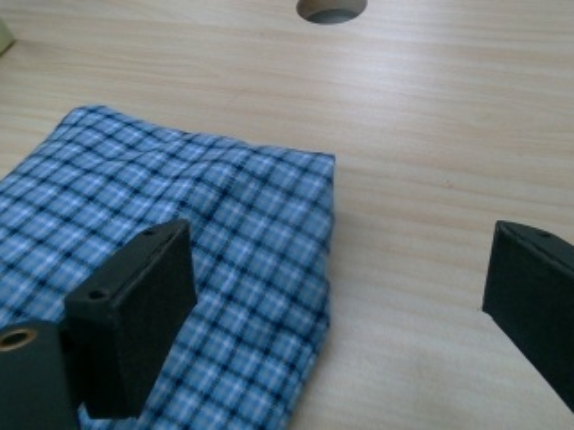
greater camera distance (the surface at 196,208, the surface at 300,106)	The surface at 300,106.
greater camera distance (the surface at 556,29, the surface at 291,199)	The surface at 556,29.
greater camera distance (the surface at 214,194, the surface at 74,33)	The surface at 74,33.
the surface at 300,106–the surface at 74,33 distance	19.7 centimeters.
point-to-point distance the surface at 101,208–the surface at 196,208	3.4 centimeters.
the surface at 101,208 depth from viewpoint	14.3 centimeters.
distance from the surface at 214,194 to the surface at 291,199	2.8 centimeters.
